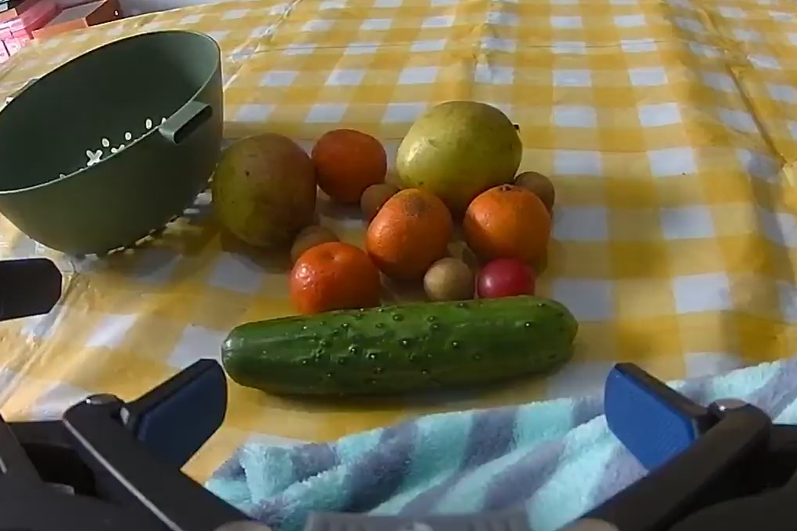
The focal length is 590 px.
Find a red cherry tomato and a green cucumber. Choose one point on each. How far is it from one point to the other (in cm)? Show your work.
Red cherry tomato: at (506, 277), depth ≈ 27.2 cm
Green cucumber: at (407, 348), depth ≈ 23.6 cm
Difference in the image plane ≈ 5.2 cm
Depth difference = 27.2 − 23.6 = 3.6 cm
Distance = √(difference in the image plane² + depth difference²) = √(5.2² + 3.6²) = 6.3 cm
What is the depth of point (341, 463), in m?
0.18
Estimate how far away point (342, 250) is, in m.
0.28
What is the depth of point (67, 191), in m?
0.28
